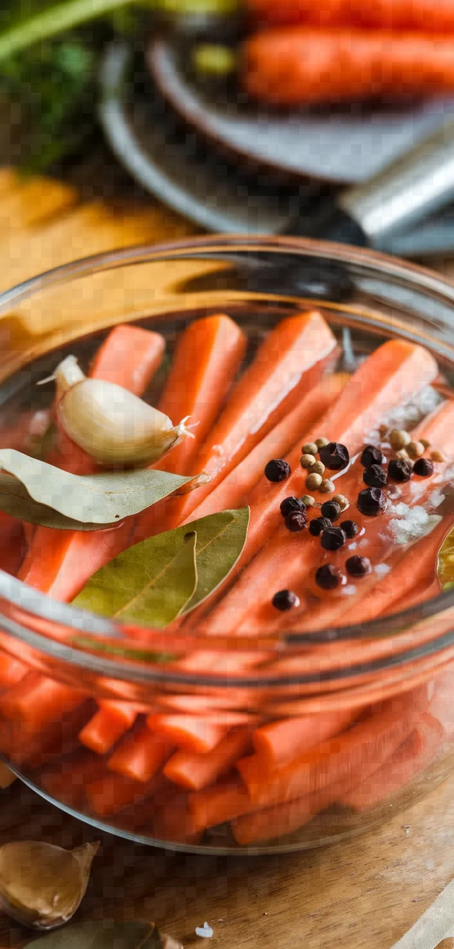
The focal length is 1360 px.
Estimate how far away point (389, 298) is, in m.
0.34
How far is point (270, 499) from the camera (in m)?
0.30
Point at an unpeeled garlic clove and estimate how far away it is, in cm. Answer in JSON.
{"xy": [112, 420], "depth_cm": 30.3}
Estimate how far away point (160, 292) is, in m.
0.35
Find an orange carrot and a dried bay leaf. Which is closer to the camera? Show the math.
Orange carrot: at (338, 425), depth ≈ 31.6 cm
Dried bay leaf: at (155, 561), depth ≈ 27.5 cm
Depths: 27.5 < 31.6
Closer to the camera: dried bay leaf
